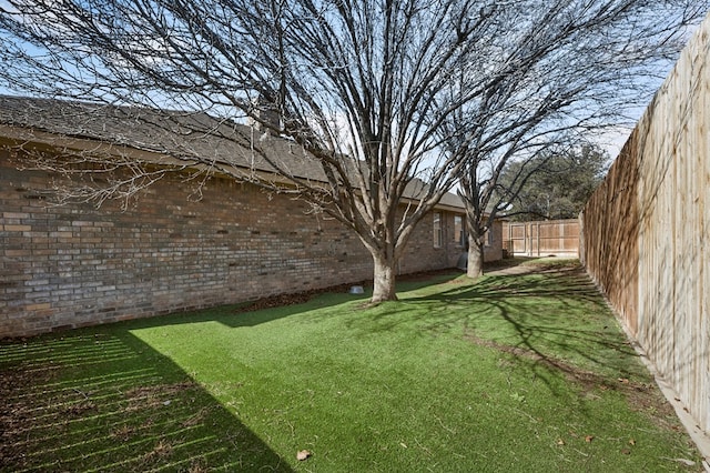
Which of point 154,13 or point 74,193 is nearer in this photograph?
point 154,13

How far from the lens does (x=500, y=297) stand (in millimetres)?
7820

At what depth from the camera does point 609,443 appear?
2512mm

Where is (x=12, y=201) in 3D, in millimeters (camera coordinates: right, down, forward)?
(-4979, -508, 5156)

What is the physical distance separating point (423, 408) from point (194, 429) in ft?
6.11

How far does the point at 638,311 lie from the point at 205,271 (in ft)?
24.2

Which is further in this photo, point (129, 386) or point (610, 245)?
point (610, 245)

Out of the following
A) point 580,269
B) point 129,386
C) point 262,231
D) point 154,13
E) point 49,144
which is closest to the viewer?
point 129,386

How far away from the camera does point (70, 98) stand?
14.5 ft

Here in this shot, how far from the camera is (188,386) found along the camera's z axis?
352 centimetres

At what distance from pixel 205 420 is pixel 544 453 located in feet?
8.35

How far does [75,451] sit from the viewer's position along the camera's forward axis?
97.1 inches

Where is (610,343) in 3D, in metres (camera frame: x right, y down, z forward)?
(3.27, 1.37, 4.54)

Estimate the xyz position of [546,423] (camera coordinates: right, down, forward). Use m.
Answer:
(1.50, 1.46, 2.78)

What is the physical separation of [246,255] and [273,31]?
15.9 ft

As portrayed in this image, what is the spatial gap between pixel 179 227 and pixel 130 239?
0.89 m

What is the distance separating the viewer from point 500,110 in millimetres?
6020

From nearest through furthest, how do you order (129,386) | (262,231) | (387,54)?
(129,386) < (387,54) < (262,231)

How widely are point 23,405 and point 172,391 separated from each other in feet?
3.95

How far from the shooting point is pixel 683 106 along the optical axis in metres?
3.03

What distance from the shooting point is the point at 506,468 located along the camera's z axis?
2275 mm

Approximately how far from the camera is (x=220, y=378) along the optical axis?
3.73m

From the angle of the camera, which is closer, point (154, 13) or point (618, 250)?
point (154, 13)
